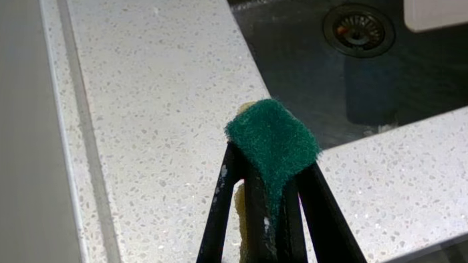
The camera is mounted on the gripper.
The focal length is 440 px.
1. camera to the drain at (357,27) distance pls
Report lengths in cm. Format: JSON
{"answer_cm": 71.8}
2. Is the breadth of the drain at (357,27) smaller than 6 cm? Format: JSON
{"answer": false}
